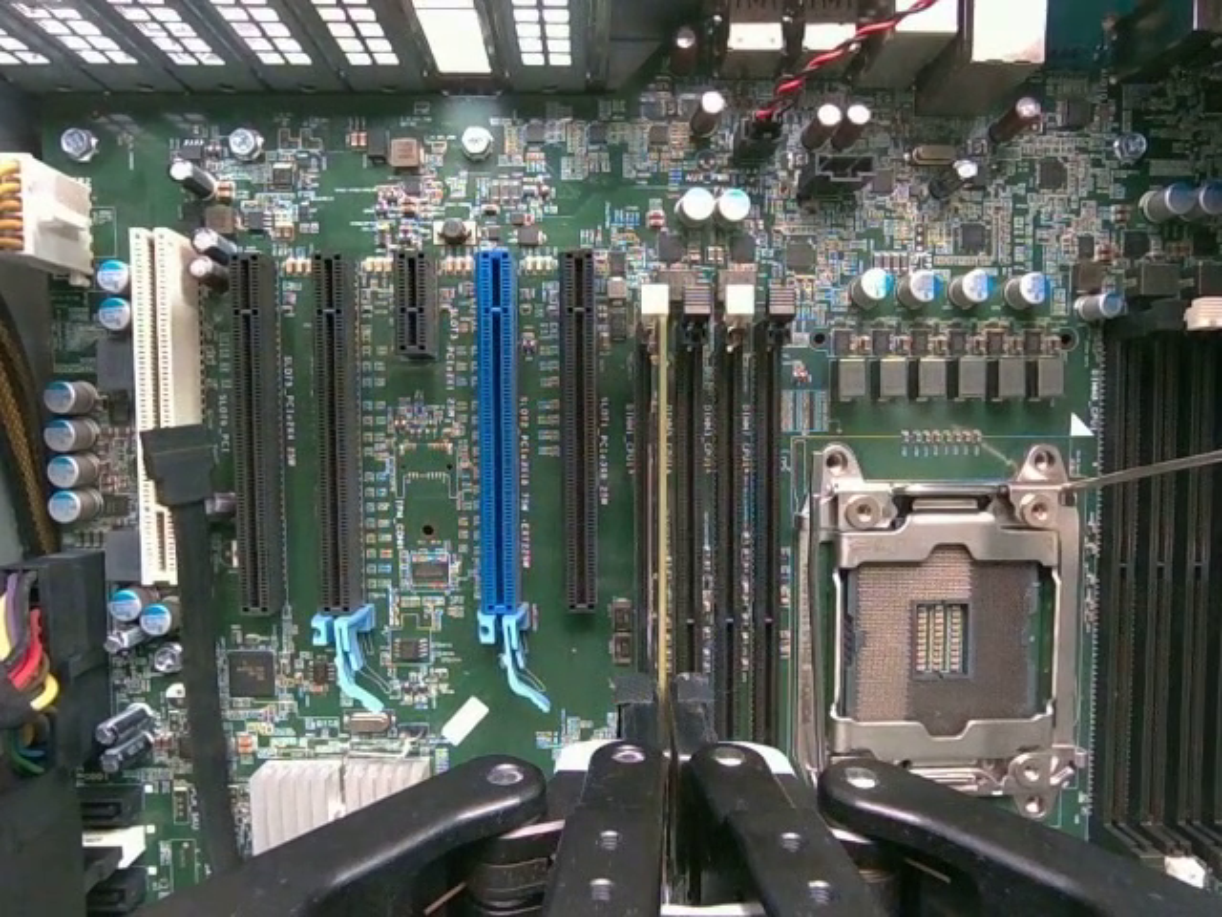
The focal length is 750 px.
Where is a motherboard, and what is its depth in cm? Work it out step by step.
Location: (583, 392)
Opposite edges: (53, 499), (1098, 453)
Span in the image = sqrt((1098 - 53)^2 + (499 - 453)^2) = 1046 px
True span ≈ 27.1 cm
Distance from the camera = focal length * true span / span in the image = 750 * 27.1 / 1046 = 19.4 cm
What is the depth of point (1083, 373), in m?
0.200
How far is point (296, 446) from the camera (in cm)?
19.5
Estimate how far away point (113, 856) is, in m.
0.190
